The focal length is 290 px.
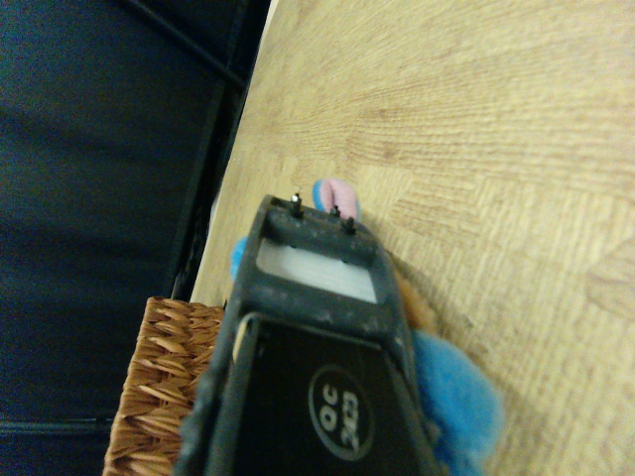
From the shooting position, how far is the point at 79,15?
1.498 feet

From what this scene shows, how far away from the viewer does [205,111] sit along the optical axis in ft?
1.821

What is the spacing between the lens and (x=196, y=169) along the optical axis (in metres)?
0.563

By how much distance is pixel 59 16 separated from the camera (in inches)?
17.55
